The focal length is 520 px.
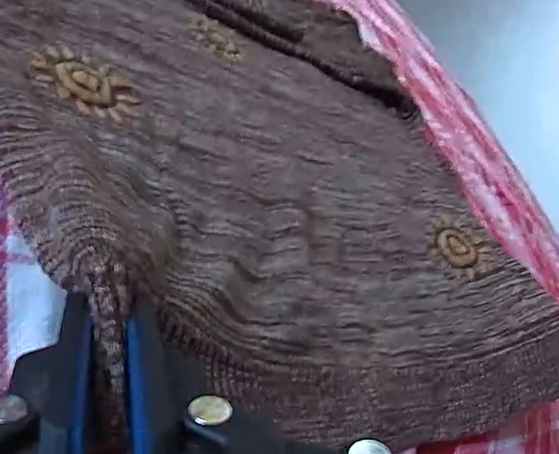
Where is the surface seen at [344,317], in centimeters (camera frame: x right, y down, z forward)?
(3.3, 4.4, 25.1)

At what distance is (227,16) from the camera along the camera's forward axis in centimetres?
37.9

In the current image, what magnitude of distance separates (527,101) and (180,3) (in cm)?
182.0

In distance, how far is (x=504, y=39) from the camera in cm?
190.8

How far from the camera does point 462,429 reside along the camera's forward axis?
0.278 meters

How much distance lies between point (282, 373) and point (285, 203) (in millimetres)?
96

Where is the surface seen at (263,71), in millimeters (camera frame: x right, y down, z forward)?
(-9, -114, 373)

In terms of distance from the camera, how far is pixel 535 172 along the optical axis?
1.744 m

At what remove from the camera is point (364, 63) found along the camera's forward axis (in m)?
0.501

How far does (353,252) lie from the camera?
0.292 metres

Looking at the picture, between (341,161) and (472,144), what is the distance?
1.609 ft

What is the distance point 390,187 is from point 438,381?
5.95 inches

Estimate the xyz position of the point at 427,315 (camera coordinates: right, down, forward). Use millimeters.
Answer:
(92, 53, 303)

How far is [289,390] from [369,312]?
82 mm

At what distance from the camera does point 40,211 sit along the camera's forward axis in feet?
0.457

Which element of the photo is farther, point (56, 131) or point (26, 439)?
point (56, 131)

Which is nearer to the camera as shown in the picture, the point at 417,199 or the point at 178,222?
the point at 178,222

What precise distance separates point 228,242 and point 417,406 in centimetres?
13.6

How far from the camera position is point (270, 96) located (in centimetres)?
34.8

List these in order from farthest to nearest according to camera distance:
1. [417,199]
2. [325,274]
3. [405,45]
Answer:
[405,45] > [417,199] > [325,274]

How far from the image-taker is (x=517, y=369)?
331 mm

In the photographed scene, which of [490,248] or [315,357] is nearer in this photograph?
[315,357]

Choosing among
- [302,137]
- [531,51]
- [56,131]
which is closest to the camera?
[56,131]
